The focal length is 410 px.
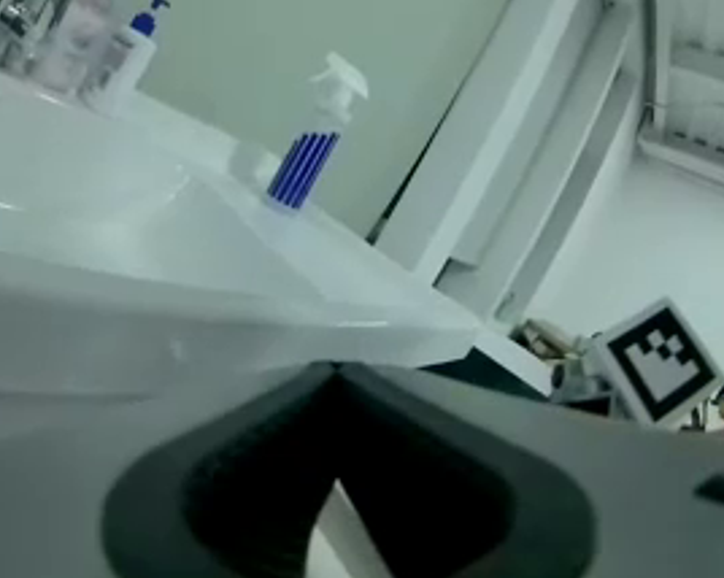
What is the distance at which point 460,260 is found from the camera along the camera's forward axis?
2218 millimetres

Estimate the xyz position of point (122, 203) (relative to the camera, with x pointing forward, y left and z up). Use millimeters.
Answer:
(467, 306, 95)

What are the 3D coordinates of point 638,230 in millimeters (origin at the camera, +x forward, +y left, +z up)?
(3682, -2762, 433)

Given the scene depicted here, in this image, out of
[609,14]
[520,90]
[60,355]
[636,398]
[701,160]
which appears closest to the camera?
[60,355]

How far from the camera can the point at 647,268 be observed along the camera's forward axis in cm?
367.2

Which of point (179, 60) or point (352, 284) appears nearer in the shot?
point (352, 284)

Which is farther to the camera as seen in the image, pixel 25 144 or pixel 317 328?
pixel 25 144

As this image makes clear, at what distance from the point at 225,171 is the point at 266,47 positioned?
14.27 inches

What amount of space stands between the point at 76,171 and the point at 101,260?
0.375ft

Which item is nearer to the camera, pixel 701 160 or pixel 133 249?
pixel 133 249

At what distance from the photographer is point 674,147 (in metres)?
3.363

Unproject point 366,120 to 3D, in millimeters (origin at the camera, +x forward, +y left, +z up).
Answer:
(1146, -16, 501)

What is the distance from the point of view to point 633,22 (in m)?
1.930

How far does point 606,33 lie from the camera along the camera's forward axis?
1980mm

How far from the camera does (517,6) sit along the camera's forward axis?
4.214ft

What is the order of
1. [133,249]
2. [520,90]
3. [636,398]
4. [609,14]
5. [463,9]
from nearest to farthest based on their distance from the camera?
1. [636,398]
2. [133,249]
3. [463,9]
4. [520,90]
5. [609,14]

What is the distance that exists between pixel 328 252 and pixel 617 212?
4229 millimetres

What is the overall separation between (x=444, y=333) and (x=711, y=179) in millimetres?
4583

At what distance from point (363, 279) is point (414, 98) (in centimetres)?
100.8

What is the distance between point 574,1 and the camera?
1.312 metres

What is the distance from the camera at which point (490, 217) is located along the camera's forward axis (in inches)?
86.01

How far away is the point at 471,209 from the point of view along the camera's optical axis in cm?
155.0

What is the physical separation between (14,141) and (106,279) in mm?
367
